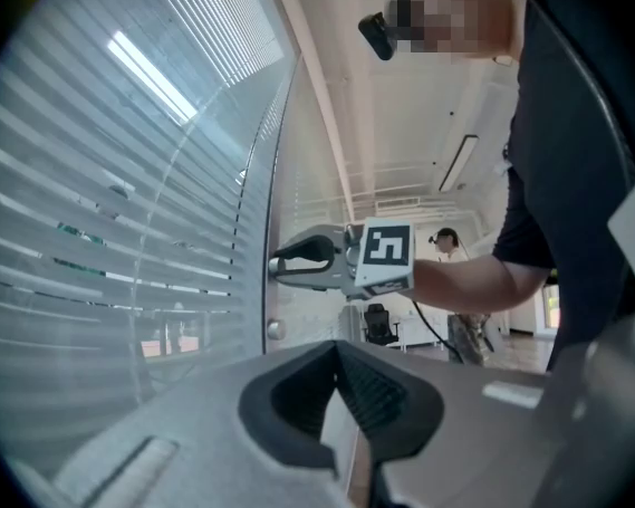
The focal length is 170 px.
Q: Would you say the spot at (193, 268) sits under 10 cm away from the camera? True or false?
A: False.
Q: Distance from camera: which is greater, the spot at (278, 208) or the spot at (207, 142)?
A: The spot at (278, 208).
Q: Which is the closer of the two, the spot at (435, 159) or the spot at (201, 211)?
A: The spot at (201, 211).
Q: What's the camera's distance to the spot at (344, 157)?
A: About 270.0 cm.
